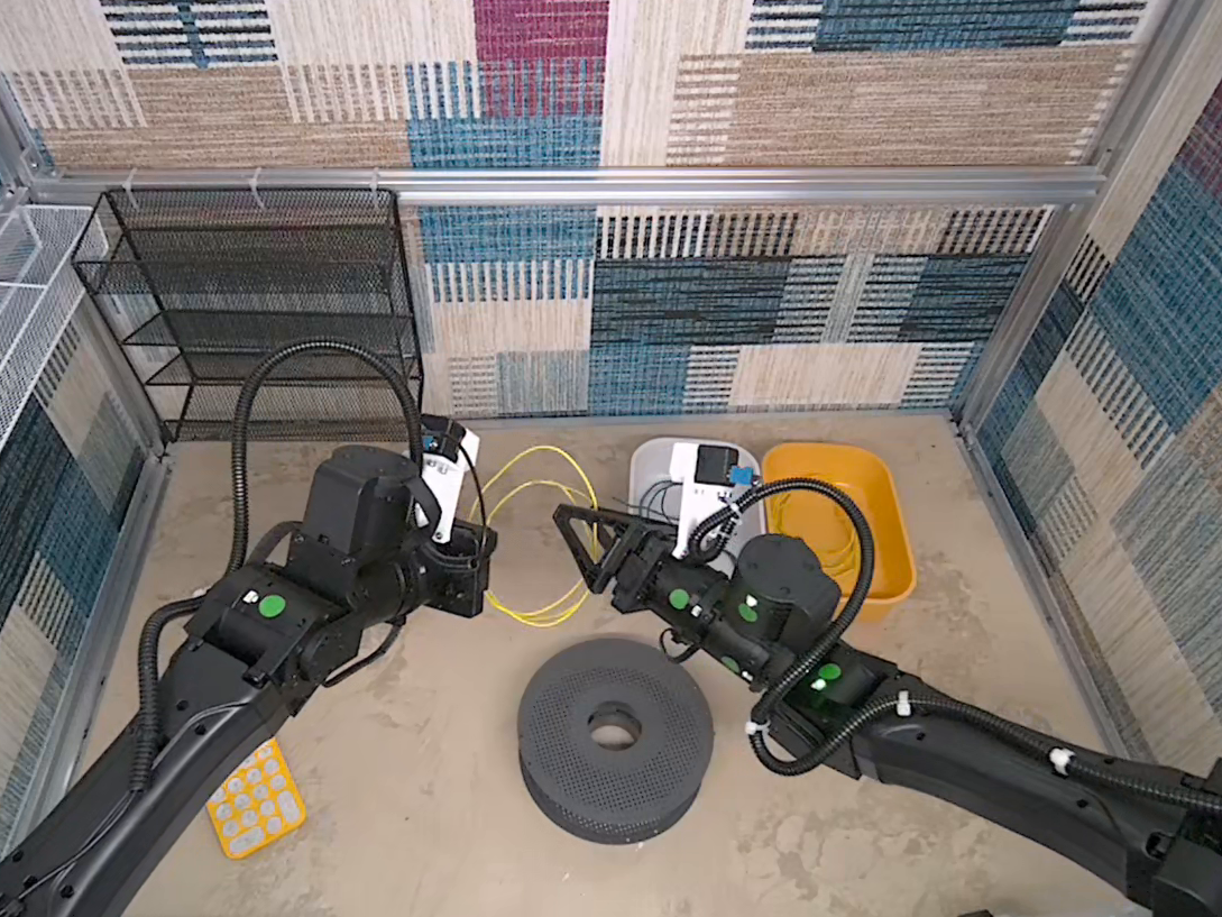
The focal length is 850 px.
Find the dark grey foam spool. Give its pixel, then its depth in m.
(615, 795), 0.819 m
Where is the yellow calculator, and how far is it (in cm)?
(262, 804), 86.7 cm
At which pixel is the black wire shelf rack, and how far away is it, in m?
(192, 292), 1.101 m
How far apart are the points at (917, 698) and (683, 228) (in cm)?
68.7
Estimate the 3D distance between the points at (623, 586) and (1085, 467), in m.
0.721
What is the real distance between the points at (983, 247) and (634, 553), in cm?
75.6
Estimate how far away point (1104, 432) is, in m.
1.002
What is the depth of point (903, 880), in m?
0.833
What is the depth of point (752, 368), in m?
1.227
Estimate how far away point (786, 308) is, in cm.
115.7
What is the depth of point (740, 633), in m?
0.606
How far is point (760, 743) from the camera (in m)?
0.603
